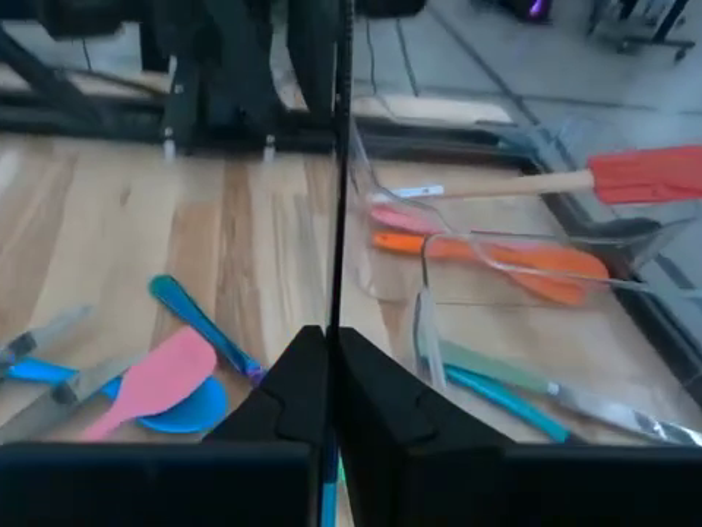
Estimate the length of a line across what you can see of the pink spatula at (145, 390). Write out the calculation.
Real size ≈ 3.4 cm
Edge pixels: (129, 369), (162, 410)
Apparent size = √((162 − 129)² + (410 − 369)²) = 53 px
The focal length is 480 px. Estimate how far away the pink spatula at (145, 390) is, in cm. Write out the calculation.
Depth = focal length × real size / apparent size = 480 × 3.4 / 53 = 30.8 cm
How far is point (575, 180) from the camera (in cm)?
40.0
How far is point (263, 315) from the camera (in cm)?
36.6
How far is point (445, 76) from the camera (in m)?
3.010
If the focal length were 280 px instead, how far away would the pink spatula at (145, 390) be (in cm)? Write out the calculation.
Depth = focal length × real size / apparent size = 280 × 3.4 / 53 = 18.0 cm
